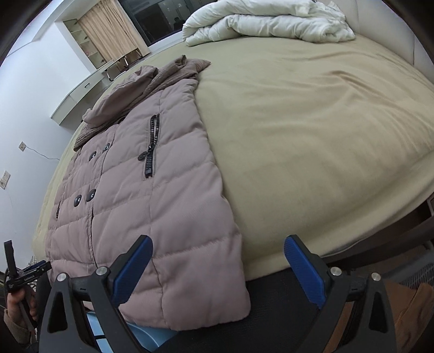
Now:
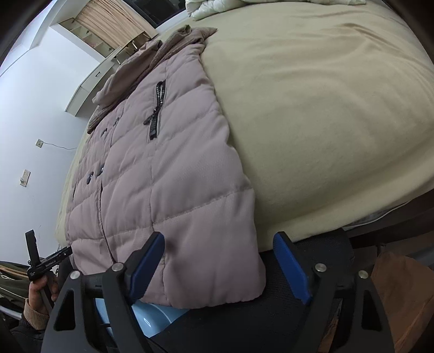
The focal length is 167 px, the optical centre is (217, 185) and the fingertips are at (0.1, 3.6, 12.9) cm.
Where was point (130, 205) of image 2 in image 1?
[128, 239]
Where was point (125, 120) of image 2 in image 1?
[117, 149]
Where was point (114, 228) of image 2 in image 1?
[109, 258]
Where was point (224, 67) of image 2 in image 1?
[217, 112]
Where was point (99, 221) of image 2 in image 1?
[90, 247]
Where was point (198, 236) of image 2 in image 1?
[197, 271]
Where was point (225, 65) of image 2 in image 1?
[218, 109]
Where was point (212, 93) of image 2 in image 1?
[206, 140]
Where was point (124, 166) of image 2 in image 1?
[119, 200]
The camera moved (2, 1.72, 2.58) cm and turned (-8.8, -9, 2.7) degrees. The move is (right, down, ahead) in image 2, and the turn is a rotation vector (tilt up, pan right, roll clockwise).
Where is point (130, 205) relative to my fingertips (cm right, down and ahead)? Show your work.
Same point in image 1: (128, 239)
Lens distortion: too large to triangulate
Depth ≈ 15.8 cm
Right of the camera ≈ -9.2 cm
Down from the camera ≈ 2.1 cm
Offset = (right, down, depth) - fingertips = (-9.2, 2.1, 15.8) - (0.1, 3.6, 12.9) = (-9.3, -1.5, 2.9) cm
If I closed now, would that point be between the fingertips? no
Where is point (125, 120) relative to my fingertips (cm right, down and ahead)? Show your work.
Same point in image 1: (117, 149)
Lens distortion: too large to triangulate
Depth ≈ 24.8 cm
Right of the camera ≈ -16.5 cm
Down from the camera ≈ -11.7 cm
Offset = (right, down, depth) - fingertips = (-16.5, -11.7, 24.8) - (0.1, 3.6, 12.9) = (-16.6, -15.3, 11.9) cm
If I closed now, would that point be between the fingertips? no
